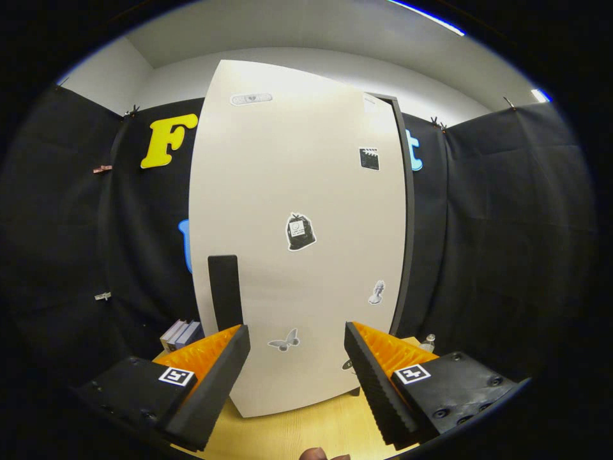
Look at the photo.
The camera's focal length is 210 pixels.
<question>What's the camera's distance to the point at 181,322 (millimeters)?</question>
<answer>Approximately 512 millimeters.</answer>
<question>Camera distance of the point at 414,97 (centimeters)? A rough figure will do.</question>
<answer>Approximately 95 centimeters.</answer>
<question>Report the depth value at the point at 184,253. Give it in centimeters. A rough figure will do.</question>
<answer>Approximately 72 centimeters.</answer>
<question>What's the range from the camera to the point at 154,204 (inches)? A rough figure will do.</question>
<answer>Approximately 27 inches.</answer>
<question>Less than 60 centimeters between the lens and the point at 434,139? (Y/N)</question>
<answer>N.</answer>
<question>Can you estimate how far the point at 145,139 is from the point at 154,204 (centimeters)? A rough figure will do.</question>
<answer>Approximately 38 centimeters.</answer>
